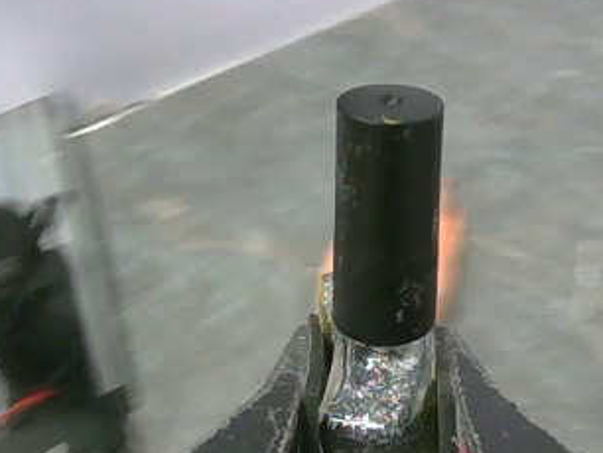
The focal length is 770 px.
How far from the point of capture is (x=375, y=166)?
0.104 m

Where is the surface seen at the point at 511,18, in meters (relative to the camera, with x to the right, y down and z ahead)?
(0.193, -0.192, 0.695)

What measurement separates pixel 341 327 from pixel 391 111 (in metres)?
0.035

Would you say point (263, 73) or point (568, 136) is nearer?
point (568, 136)

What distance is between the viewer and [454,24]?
27.99 inches

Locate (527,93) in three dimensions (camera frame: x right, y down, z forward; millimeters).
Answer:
(189, -111, 629)

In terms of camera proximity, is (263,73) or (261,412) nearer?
(261,412)

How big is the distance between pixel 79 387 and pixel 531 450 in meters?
0.497

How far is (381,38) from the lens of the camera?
72.3cm

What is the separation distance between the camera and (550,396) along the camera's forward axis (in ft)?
1.509

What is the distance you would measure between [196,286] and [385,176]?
49.8 centimetres

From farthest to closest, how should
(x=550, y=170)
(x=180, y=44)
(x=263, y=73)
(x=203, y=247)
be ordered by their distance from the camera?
(x=180, y=44), (x=263, y=73), (x=203, y=247), (x=550, y=170)

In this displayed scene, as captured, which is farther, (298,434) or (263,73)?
(263,73)

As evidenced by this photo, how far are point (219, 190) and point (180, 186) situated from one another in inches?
1.48

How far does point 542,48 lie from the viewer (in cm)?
65.9

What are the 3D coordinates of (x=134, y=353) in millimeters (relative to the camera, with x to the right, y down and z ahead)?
(-118, 91, 567)

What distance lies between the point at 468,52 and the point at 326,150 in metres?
0.161

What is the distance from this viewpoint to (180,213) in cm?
64.5

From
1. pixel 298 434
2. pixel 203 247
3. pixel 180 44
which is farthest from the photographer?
pixel 180 44

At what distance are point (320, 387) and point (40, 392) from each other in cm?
47.2

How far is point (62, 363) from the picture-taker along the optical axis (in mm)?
550

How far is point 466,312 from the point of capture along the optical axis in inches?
20.24

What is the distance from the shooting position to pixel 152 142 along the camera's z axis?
71.0cm
